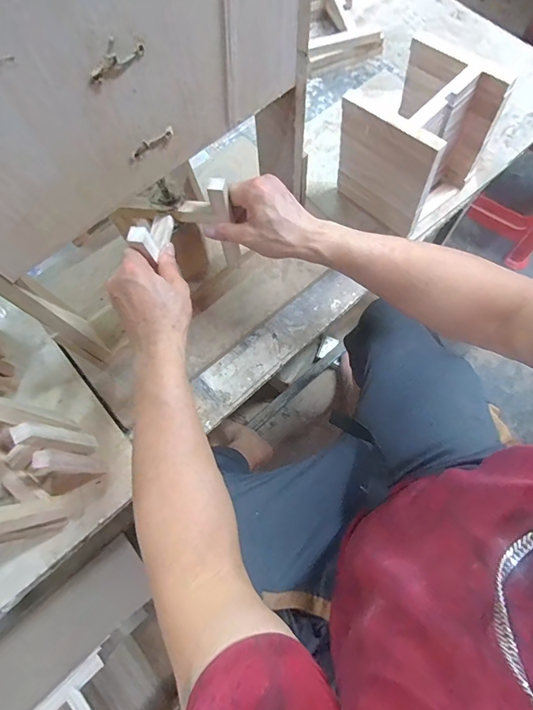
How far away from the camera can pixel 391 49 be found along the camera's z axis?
2.514 feet

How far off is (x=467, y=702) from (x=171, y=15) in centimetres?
43.7

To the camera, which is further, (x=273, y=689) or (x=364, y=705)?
(x=273, y=689)

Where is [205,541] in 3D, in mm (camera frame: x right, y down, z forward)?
(-52, 158, 329)

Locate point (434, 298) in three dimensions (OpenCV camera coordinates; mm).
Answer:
(183, -62, 425)

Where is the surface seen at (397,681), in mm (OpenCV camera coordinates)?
(65, 163, 194)

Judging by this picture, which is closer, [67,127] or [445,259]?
[67,127]

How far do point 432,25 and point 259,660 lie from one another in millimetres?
1054

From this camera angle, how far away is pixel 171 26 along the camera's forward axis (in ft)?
0.950

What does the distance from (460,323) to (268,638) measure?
0.351 meters

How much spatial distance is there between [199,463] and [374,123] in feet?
1.550

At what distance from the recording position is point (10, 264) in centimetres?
34.2

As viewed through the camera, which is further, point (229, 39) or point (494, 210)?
point (494, 210)

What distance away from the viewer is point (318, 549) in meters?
0.538

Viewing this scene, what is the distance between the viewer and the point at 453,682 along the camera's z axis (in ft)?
0.557

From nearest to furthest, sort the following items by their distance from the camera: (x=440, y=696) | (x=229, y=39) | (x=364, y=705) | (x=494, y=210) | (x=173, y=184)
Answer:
(x=440, y=696) → (x=364, y=705) → (x=229, y=39) → (x=173, y=184) → (x=494, y=210)

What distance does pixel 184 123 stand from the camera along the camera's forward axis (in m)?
0.357

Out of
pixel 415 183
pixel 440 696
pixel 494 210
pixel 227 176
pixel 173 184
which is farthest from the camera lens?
pixel 494 210

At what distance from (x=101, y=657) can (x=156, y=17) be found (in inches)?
27.91

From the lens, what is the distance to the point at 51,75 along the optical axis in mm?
256

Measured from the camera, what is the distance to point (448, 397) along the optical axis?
2.008ft

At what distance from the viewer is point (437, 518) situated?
0.298 metres

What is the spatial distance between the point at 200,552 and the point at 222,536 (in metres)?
0.024
